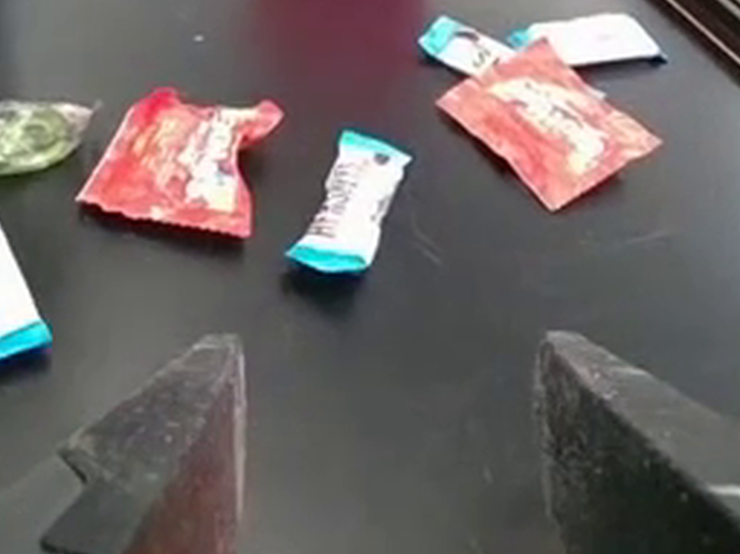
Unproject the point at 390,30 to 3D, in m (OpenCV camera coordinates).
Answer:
(0.011, -0.134, 0.508)

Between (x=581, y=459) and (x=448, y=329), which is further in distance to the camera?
(x=448, y=329)

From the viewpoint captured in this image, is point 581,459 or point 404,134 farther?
point 404,134

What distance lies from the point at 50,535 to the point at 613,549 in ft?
0.173

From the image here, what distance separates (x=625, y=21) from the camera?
548 millimetres

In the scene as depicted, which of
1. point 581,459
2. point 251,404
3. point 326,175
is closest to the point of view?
point 581,459

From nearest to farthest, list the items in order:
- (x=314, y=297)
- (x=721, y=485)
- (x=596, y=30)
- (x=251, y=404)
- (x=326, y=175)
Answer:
1. (x=721, y=485)
2. (x=251, y=404)
3. (x=314, y=297)
4. (x=326, y=175)
5. (x=596, y=30)

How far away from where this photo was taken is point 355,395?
0.355 metres

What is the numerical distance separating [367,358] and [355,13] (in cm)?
22.7

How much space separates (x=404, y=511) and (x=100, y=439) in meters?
0.265

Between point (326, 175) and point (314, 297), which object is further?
point (326, 175)

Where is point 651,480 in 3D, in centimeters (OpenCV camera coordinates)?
(2.3, 1.7, 8.2)

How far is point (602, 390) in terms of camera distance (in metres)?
0.091

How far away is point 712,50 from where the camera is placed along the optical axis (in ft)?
1.849

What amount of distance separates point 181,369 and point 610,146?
40.2 cm

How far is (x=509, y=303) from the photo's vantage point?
1.319 feet

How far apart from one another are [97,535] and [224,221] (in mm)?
322

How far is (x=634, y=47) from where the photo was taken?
1.756 ft

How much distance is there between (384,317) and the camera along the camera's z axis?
1.255 feet

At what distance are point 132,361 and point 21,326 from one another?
0.041 metres

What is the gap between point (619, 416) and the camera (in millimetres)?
87

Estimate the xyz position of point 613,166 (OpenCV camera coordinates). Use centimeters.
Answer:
(11.6, -5.4, 45.9)

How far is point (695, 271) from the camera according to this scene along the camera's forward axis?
0.439 m
